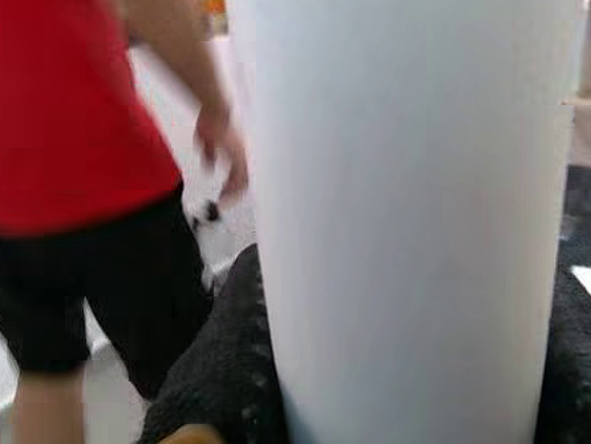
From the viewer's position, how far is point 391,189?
0.172 ft

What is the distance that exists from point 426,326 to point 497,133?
21 mm

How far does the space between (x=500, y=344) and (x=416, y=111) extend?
0.082 ft

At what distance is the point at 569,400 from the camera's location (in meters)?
0.06

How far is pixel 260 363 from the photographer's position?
63mm

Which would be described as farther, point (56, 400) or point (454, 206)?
point (56, 400)

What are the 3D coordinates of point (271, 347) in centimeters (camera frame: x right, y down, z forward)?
(-0.3, 1.5, 6.5)

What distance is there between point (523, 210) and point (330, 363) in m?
0.03

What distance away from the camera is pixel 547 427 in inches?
2.34

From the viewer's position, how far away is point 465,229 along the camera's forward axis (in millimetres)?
52

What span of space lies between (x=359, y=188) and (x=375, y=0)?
0.059 ft

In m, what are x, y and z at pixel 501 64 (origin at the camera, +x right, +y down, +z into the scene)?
(0.021, -0.016, 0.052)

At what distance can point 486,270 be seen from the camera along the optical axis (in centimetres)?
5.1

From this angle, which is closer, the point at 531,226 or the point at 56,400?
the point at 531,226

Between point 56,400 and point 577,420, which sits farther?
point 56,400

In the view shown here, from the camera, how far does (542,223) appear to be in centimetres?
5.3

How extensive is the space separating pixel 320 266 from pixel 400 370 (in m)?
0.01

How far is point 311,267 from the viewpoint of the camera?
0.179ft

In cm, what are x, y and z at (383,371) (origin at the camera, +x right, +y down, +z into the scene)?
(0.9, 1.5, 5.3)

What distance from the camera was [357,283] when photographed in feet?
0.17

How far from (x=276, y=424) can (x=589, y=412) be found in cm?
3.5
